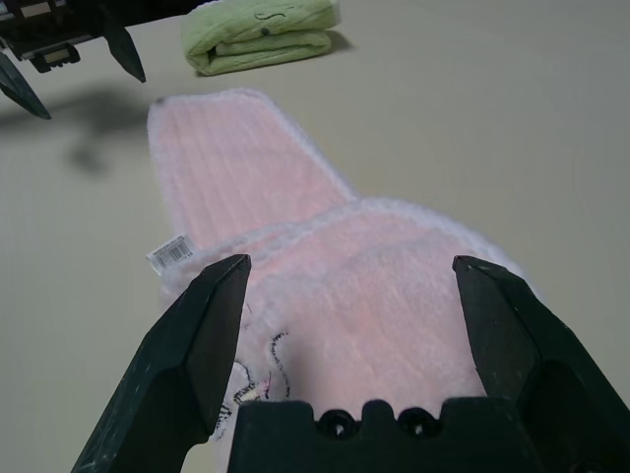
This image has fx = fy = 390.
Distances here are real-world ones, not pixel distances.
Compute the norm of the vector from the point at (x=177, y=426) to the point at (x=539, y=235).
23.1 centimetres.
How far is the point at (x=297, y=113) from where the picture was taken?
35.6 centimetres.
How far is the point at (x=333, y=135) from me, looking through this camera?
32.5 centimetres.
